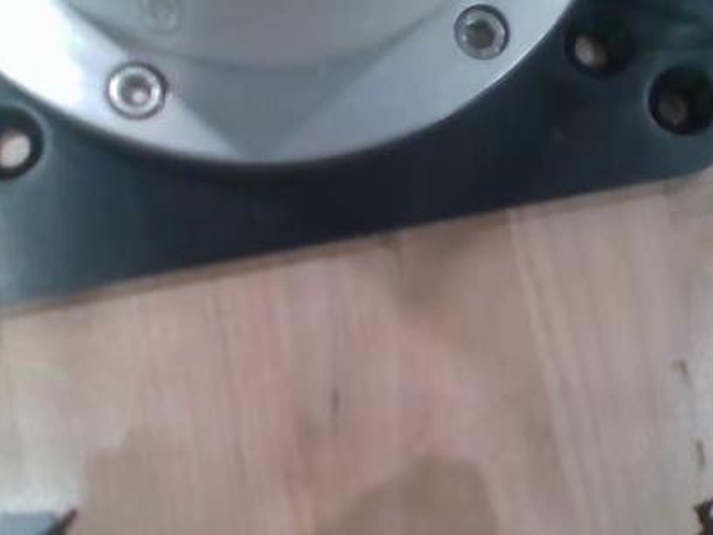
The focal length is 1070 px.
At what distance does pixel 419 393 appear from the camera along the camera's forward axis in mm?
182

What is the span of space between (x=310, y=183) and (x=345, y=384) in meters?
0.04

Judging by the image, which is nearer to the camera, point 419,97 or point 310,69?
point 310,69

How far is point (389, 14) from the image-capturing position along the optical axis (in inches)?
4.66

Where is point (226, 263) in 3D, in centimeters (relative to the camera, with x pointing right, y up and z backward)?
(-2.1, 0.1, -17.6)

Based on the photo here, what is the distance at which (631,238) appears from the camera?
18.5cm

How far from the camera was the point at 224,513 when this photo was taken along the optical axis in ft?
0.58

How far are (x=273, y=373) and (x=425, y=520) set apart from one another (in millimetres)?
35

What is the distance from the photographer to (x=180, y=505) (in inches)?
7.00

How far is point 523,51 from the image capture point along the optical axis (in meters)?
0.16

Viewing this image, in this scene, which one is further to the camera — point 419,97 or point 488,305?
point 488,305

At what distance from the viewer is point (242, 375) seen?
180mm

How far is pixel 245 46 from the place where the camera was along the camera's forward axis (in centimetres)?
12.2

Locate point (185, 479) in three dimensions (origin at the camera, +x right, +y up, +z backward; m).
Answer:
(-0.028, -0.035, -0.178)

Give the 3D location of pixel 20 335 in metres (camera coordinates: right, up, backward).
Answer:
(-0.054, -0.011, -0.177)

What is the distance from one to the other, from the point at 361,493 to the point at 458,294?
1.46 inches

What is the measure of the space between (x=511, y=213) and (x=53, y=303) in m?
0.08

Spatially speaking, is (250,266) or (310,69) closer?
(310,69)

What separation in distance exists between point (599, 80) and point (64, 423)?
10.6 centimetres

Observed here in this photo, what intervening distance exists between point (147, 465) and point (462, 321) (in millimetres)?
57

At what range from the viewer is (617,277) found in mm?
185

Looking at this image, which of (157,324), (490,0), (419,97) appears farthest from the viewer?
(157,324)

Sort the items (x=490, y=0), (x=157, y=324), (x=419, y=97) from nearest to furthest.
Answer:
1. (x=490, y=0)
2. (x=419, y=97)
3. (x=157, y=324)
